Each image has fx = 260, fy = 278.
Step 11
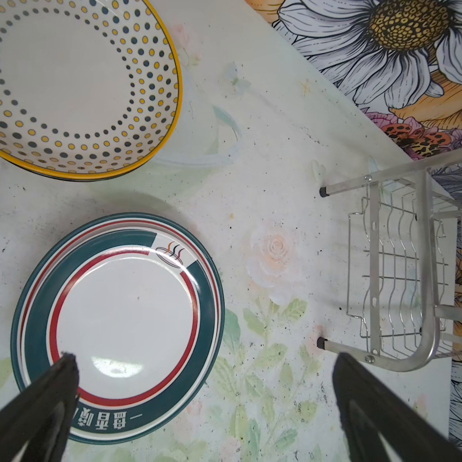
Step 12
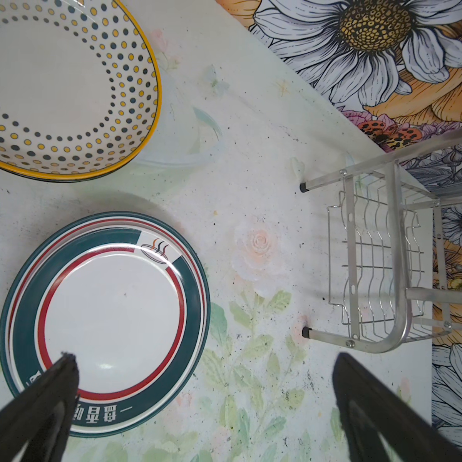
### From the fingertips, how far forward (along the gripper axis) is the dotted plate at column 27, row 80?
That'd be 0.218 m.

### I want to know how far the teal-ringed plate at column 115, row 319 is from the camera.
Around 0.273 m.

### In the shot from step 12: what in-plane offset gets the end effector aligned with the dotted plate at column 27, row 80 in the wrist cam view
Just 0.167 m to the left and 0.090 m up.

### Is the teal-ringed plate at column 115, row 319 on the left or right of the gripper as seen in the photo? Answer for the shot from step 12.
Hmm, left.

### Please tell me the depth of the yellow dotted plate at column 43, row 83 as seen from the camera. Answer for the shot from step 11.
0.237 m or so.

